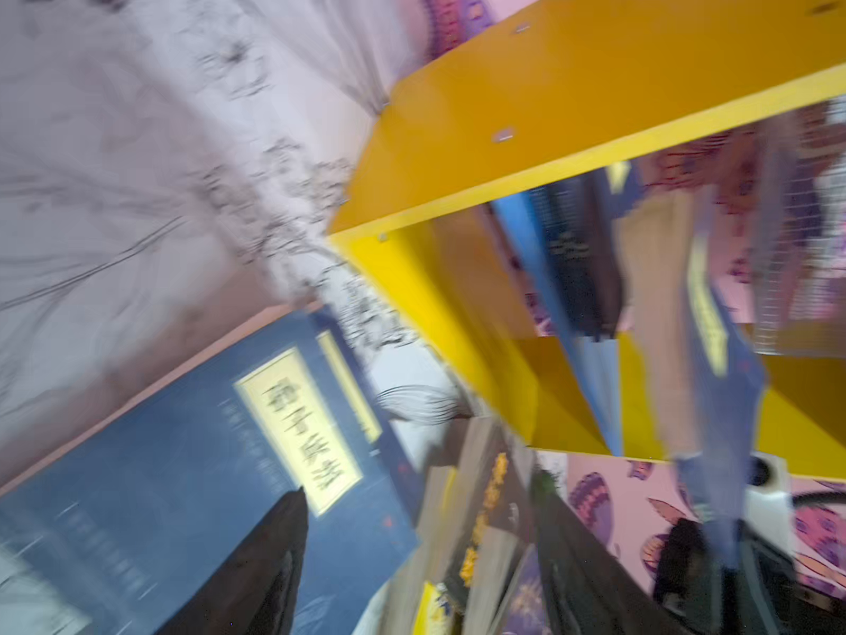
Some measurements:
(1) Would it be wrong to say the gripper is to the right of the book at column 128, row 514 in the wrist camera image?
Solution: no
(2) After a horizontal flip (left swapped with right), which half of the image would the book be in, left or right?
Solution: right
